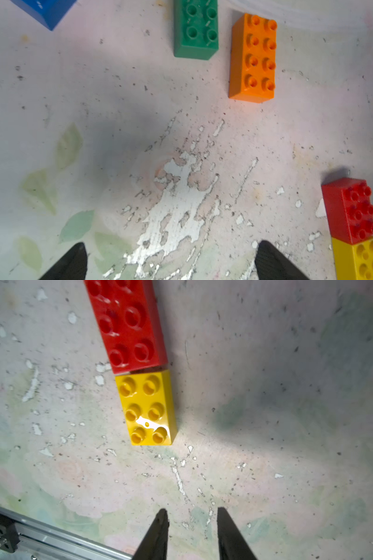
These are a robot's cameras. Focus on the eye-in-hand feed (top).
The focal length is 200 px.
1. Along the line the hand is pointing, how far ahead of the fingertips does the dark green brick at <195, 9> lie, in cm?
11.2
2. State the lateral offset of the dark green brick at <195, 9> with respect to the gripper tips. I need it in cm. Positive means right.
+1.8
